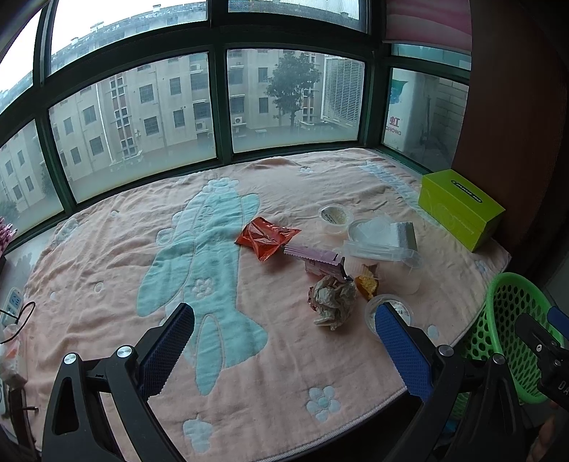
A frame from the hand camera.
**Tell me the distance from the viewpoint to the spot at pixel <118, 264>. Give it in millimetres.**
350 mm

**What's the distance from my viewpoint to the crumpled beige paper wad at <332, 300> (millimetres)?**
248 mm

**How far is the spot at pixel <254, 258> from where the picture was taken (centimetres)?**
37.2 cm

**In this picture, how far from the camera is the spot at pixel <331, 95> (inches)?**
29.2 in

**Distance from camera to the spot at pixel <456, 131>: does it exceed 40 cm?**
yes

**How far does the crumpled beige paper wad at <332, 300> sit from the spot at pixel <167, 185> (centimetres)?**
57.6 cm

